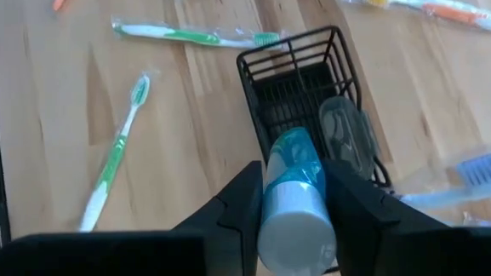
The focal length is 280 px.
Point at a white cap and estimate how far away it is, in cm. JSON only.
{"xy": [295, 240], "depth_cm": 7.3}
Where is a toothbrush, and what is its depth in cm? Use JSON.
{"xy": [140, 89], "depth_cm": 28.5}
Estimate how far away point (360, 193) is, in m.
0.075
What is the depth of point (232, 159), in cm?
28.1
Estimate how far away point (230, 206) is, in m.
0.068
